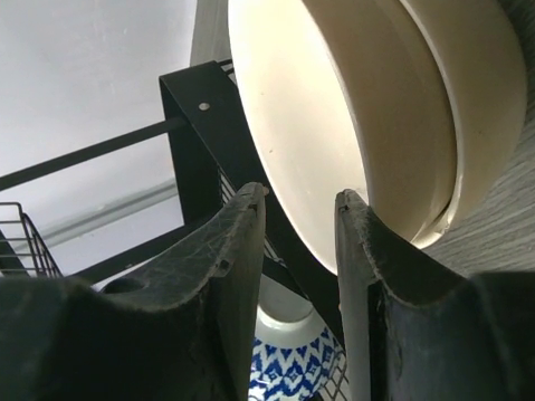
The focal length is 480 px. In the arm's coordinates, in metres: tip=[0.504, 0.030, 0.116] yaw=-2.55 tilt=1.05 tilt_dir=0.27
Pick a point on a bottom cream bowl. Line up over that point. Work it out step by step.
Bottom cream bowl: pixel (483, 54)
Going straight down, the gripper lands at: (513, 110)
Gap right in the picture ≈ 0.011 m (as if seen from straight overhead; perspective puts the point's pixel left of the landing spot)
Gap up in the picture ≈ 0.038 m
Picture right, in the arm's axes = (cos(yaw), sin(yaw)) = (cos(-2.55), sin(-2.55)) = (-0.830, -0.558)
Picture up, in the arm's axes = (-sin(yaw), cos(yaw)) = (0.558, -0.830)
Move = gap right · picture right + gap up · picture up = 0.011 · (-0.830, -0.558) + 0.038 · (0.558, -0.830) = (0.012, -0.038) m
Goal = tip + move = (0.504, 0.030) + (0.012, -0.038) = (0.516, -0.008) m
Length of the move = √(0.012² + (-0.038)²) = 0.040 m
Lined up to begin with (within 0.02 m)? 0.040 ≥ 0.02, so no
